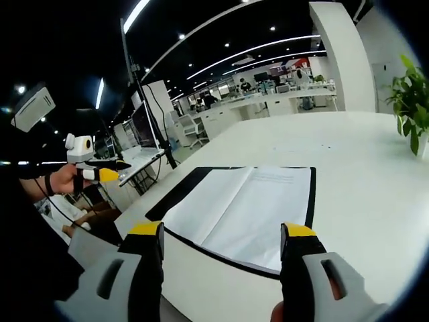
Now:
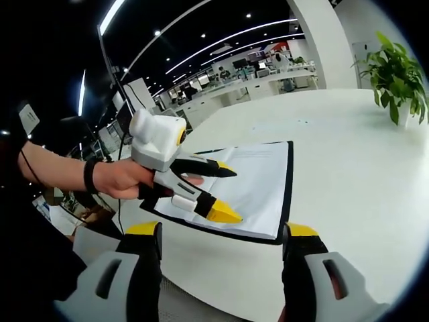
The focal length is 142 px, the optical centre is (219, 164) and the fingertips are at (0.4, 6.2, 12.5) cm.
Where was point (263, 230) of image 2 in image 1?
[278, 267]
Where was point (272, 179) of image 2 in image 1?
[293, 208]
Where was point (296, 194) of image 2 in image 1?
[317, 223]
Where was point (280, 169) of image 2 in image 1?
[302, 197]
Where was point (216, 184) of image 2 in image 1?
[233, 206]
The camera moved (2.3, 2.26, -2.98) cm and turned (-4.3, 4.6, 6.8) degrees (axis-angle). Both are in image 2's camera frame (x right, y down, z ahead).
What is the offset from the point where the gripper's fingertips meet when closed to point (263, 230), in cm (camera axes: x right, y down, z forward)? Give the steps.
In image 1: (278, 267)
Lens distortion: too large to triangulate
Estimated depth ~ 21.3 cm
Right of the camera ~ 7.3 cm
Down from the camera ~ 11.2 cm
From the fingertips = (right, down, depth) - fingertips = (7.3, 11.2, 21.3) - (0.4, 6.2, 12.5) = (6.9, 5.0, 8.8) cm
Would the fingertips close on that exact spot? no
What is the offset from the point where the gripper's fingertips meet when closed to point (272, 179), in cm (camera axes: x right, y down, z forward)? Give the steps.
In image 1: (293, 208)
Lens distortion: too large to triangulate
Estimated depth ~ 30.7 cm
Right of the camera ~ 12.0 cm
Down from the camera ~ 3.5 cm
From the fingertips = (right, down, depth) - fingertips = (12.0, 3.5, 30.7) - (0.4, 6.2, 12.5) = (11.6, -2.7, 18.2) cm
Would the fingertips close on that exact spot? no
